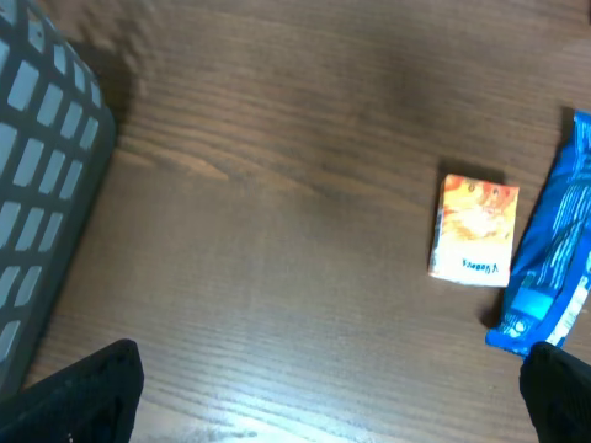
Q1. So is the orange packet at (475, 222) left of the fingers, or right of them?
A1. Right!

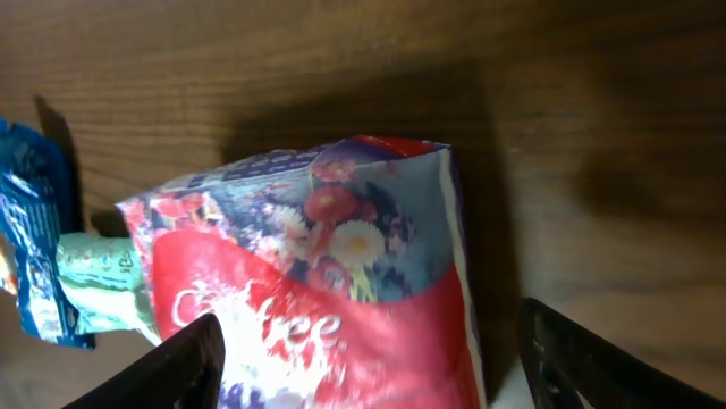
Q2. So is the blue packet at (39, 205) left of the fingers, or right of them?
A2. Left!

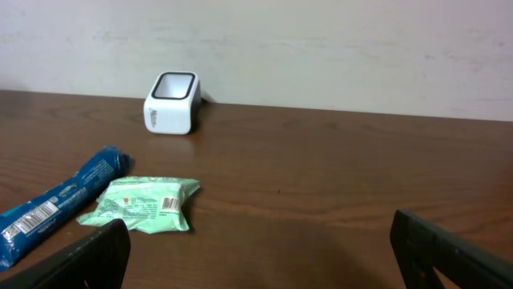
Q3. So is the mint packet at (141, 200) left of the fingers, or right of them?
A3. Left!

